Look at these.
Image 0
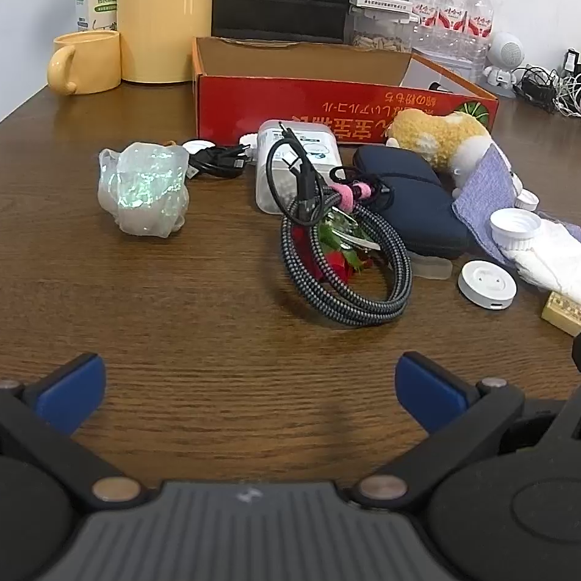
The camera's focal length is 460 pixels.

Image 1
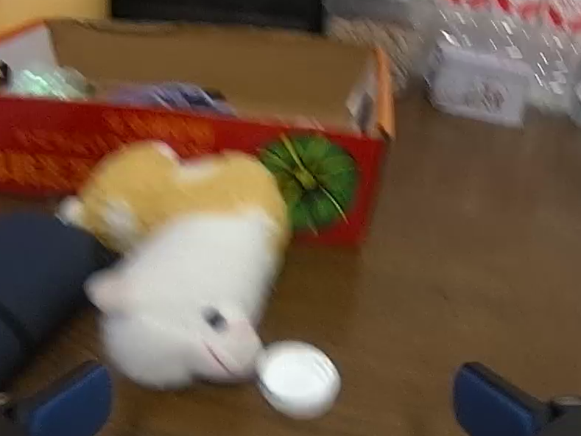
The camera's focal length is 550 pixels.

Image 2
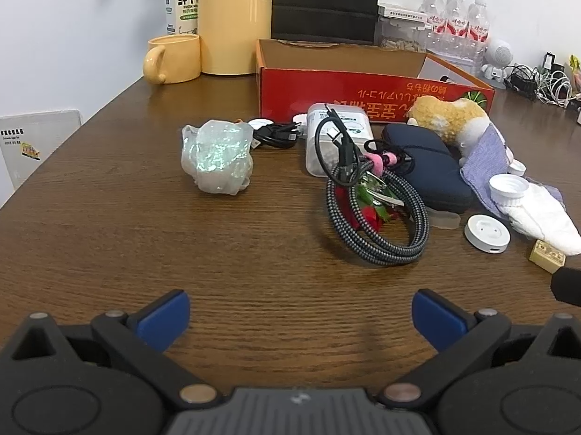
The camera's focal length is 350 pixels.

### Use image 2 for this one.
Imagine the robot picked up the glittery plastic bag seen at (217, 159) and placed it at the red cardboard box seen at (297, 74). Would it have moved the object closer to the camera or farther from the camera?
farther

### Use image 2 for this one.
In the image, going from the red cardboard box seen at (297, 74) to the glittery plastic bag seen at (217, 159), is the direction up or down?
down

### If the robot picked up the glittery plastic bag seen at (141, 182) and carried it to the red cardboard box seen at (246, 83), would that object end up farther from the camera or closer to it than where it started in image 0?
farther

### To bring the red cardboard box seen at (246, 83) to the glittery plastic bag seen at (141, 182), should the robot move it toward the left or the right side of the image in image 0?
left

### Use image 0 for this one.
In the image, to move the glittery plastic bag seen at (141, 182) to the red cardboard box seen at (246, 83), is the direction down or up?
up

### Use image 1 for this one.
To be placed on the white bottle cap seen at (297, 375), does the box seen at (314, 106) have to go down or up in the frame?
down

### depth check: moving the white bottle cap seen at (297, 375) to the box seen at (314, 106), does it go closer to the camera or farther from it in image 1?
farther

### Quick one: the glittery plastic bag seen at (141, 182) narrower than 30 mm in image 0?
No.

